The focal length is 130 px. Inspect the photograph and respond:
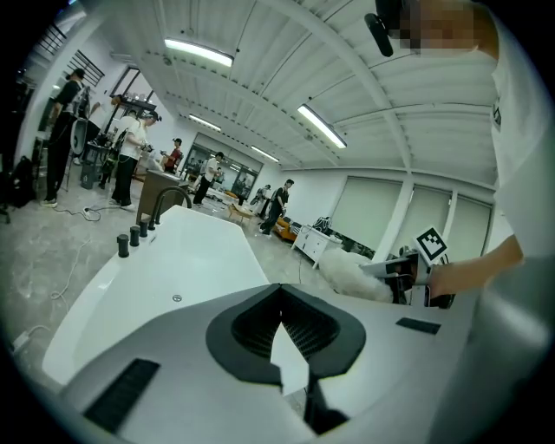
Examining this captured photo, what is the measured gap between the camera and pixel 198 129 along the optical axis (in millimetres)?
3886

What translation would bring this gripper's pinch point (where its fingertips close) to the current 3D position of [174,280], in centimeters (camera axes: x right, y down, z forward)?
(-43.9, 19.4, 32.5)

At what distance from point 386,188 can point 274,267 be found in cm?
291.2

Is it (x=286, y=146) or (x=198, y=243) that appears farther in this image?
(x=286, y=146)

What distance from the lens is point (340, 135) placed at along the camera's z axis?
7.517 ft

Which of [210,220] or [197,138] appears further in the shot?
[197,138]

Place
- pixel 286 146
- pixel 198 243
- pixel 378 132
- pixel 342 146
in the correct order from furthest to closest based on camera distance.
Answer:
pixel 286 146, pixel 342 146, pixel 378 132, pixel 198 243

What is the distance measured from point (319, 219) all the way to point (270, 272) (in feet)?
6.108

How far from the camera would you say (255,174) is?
4.983 meters

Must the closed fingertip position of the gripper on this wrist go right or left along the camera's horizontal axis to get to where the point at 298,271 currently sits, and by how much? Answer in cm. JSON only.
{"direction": "right", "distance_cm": 35.7}

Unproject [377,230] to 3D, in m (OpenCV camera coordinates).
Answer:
(2.115, 0.196, 2.410)

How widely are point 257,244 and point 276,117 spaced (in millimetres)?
2682

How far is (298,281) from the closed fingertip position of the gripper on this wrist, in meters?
2.065

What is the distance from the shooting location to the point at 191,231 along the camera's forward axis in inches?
33.50

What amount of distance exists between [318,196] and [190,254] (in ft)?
12.674

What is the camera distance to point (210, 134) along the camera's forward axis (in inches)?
162.74

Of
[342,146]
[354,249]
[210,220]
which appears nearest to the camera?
[210,220]

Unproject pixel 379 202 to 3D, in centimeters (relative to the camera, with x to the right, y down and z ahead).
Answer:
(225.3, -41.6, 249.7)

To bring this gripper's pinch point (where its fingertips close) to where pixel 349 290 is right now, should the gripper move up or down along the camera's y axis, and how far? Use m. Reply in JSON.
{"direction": "down", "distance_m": 0.070}

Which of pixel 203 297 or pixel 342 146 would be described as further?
pixel 342 146

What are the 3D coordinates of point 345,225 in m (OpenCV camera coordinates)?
(1.682, 0.121, 3.080)

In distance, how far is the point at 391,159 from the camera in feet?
6.729

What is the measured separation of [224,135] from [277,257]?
15.850ft

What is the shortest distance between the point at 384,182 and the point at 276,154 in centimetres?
363.0

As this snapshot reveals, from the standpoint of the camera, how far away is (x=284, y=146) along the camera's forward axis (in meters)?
3.968

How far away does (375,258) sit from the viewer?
2.180 metres

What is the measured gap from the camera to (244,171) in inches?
191.72
